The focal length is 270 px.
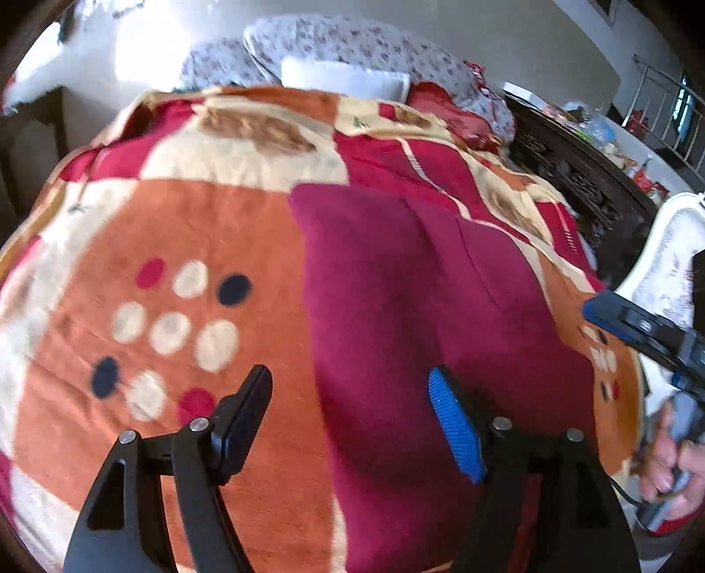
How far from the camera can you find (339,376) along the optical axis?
0.125 m

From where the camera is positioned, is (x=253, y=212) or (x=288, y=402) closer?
(x=288, y=402)

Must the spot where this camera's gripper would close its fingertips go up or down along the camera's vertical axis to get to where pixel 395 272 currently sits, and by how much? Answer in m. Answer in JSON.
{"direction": "up", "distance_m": 0.049}

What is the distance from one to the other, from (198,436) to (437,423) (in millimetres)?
101

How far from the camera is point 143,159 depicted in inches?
9.18

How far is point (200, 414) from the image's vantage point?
14.2 cm

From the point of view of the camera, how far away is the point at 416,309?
0.149 metres

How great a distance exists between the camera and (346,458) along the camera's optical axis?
0.109 meters

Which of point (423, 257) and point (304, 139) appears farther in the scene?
point (304, 139)

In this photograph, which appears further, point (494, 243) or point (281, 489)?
point (494, 243)

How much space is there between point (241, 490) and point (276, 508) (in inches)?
0.91

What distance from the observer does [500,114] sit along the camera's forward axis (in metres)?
0.821

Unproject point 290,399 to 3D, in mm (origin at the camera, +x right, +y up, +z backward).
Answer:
(-40, -67, -166)

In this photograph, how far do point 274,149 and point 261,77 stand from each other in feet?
2.148

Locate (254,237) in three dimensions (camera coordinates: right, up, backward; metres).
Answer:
(-0.089, 0.055, -0.238)

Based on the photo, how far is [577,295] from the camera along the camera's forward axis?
341 mm

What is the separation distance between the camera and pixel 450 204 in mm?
287

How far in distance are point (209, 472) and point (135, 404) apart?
133mm

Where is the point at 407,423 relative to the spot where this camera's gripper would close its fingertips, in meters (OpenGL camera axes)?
(0.026, -0.023, 0.018)

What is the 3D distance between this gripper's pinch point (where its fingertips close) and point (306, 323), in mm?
81

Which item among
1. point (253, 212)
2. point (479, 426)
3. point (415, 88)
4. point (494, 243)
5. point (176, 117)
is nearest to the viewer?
point (479, 426)

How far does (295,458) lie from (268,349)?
7.8 cm

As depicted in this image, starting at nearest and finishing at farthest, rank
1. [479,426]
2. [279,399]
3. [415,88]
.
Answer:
[479,426]
[279,399]
[415,88]

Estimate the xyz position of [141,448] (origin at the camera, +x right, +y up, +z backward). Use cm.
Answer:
(-6.7, -4.9, -5.7)

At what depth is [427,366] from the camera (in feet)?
0.435

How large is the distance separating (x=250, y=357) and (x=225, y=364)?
1.8 centimetres

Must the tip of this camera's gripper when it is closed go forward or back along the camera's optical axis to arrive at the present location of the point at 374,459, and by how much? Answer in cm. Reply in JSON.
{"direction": "back", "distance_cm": 2.5}
